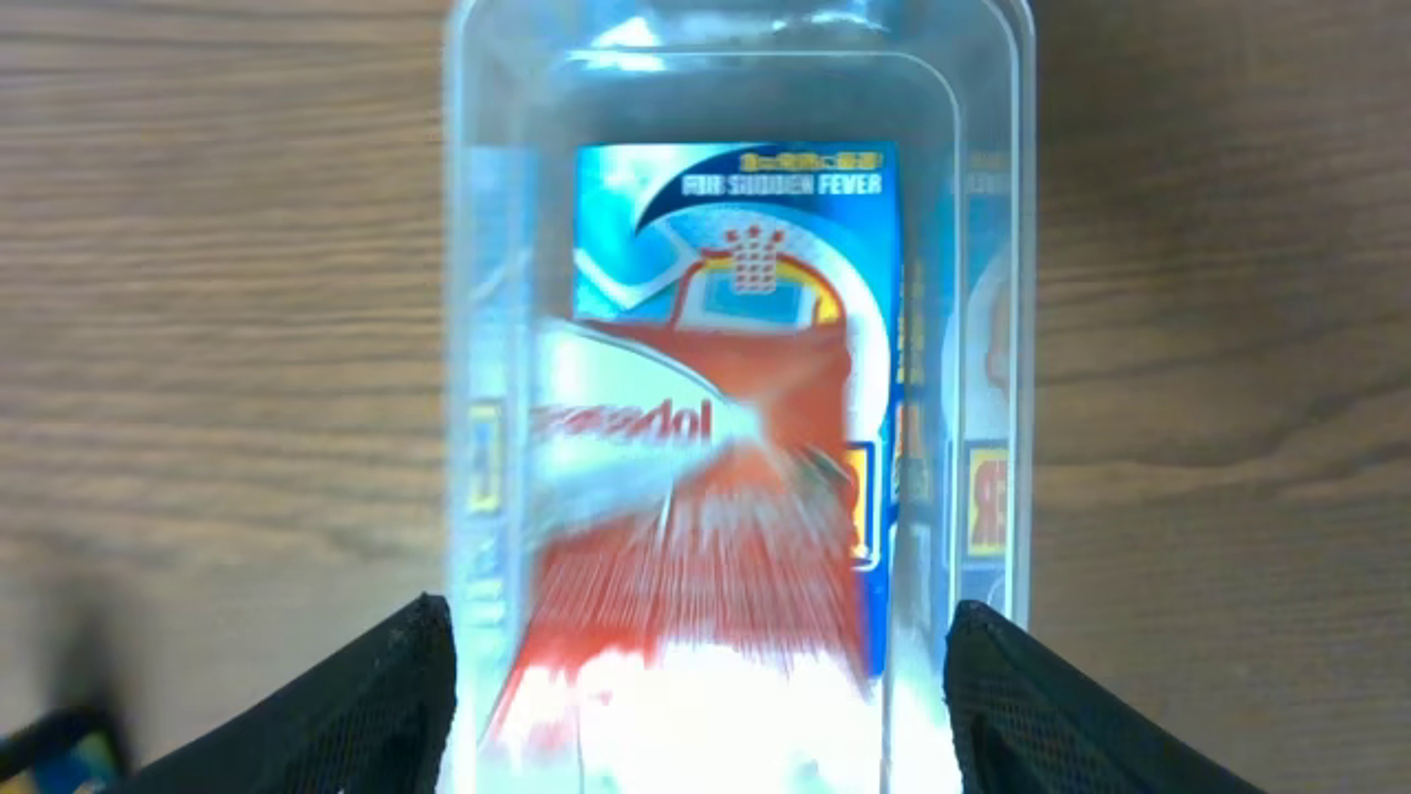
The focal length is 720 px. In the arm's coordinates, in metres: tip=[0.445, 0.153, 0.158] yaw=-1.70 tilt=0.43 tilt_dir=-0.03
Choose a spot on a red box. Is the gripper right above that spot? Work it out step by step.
Red box: pixel (686, 554)
Spot straight below the gripper: (718, 506)
Gap right in the image: about -0.010 m
Gap up in the image: about -0.014 m
Image right, in the arm's axes = (cos(yaw), sin(yaw)) = (cos(-1.70), sin(-1.70)) = (-0.129, -0.992)
Image up, in the arm's axes = (-sin(yaw), cos(yaw)) = (0.992, -0.129)
Move = gap right * image right + gap up * image up = -0.010 * (-0.129, -0.992) + (-0.014) * (0.992, -0.129) = (-0.013, 0.012) m
Target = tip + move = (0.445, 0.153) + (-0.013, 0.012) = (0.432, 0.165) m
Length of the move = sqrt((-0.013)^2 + 0.012^2) = 0.018 m
Lined up (within 0.02 m)? 0.018 < 0.02, so yes
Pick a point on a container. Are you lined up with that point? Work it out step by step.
Container: pixel (982, 265)
Spot straight below the gripper: (718, 506)
Gap right in the image: about 0.093 m
Gap up in the image: about 0.082 m
Image right, in the arm's axes = (cos(yaw), sin(yaw)) = (cos(-1.70), sin(-1.70)) = (-0.129, -0.992)
Image up, in the arm's axes = (-sin(yaw), cos(yaw)) = (0.992, -0.129)
Move = gap right * image right + gap up * image up = 0.093 * (-0.129, -0.992) + 0.082 * (0.992, -0.129) = (0.069, -0.103) m
Target = tip + move = (0.445, 0.153) + (0.069, -0.103) = (0.514, 0.050) m
Length of the move = sqrt(0.069^2 + (-0.103)^2) = 0.124 m
Lined up (within 0.02 m)? 0.124 >= 0.02, so no
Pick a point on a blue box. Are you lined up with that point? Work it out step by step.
Blue box: pixel (739, 210)
Spot straight below the gripper: (718, 506)
Gap right in the image: about 0.006 m
Gap up in the image: about 0.092 m
Image right, in the arm's axes = (cos(yaw), sin(yaw)) = (cos(-1.70), sin(-1.70)) = (-0.129, -0.992)
Image up, in the arm's axes = (-sin(yaw), cos(yaw)) = (0.992, -0.129)
Move = gap right * image right + gap up * image up = 0.006 * (-0.129, -0.992) + 0.092 * (0.992, -0.129) = (0.090, -0.018) m
Target = tip + move = (0.445, 0.153) + (0.090, -0.018) = (0.535, 0.135) m
Length of the move = sqrt(0.090^2 + (-0.018)^2) = 0.092 m
Lined up (within 0.02 m)? 0.092 >= 0.02, so no
